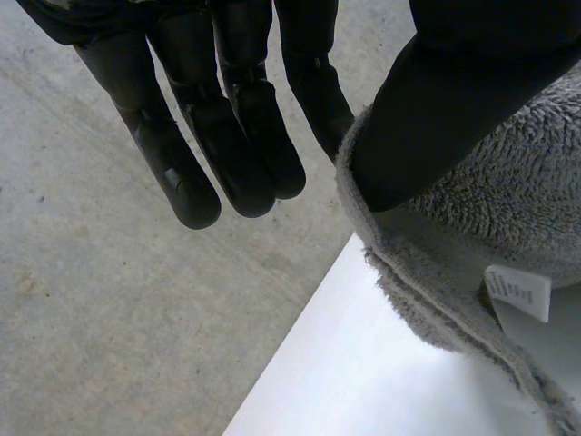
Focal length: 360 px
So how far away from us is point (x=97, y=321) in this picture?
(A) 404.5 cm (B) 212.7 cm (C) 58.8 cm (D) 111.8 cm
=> (C)
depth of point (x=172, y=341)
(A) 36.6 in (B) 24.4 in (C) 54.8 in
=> (B)
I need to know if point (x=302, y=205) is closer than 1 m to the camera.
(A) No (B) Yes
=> (B)
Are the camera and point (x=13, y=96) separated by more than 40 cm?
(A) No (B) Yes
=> (B)
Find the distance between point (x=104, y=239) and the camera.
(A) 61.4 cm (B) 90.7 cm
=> (A)
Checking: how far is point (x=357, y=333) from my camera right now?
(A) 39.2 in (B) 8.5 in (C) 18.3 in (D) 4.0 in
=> (C)
